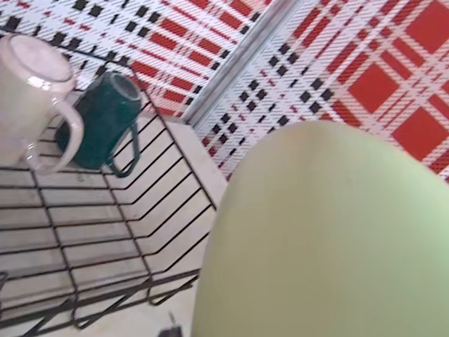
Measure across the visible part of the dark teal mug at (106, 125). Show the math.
Physical size ≈ 12.3 cm
Endpoints: (104, 165), (111, 72)
Size in pixels = √((111 − 104)² + (165 − 72)²) = 93 px
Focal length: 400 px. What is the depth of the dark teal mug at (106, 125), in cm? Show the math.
Depth = focal length × physical size / size in pixels = 400 × 12.3 / 93 = 52.9 cm
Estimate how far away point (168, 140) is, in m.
0.824
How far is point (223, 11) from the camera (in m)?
0.824
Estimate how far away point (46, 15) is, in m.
0.632
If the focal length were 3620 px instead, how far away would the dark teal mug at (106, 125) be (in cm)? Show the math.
Depth = focal length × physical size / size in pixels = 3620 × 12.3 / 93 = 478.8 cm
